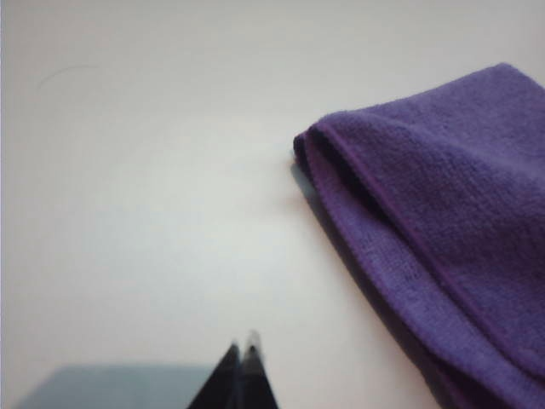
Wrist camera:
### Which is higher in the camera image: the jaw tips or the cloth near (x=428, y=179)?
the cloth near (x=428, y=179)

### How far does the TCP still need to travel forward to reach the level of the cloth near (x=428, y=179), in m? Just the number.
0.07

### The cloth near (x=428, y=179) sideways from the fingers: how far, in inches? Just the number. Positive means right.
+3

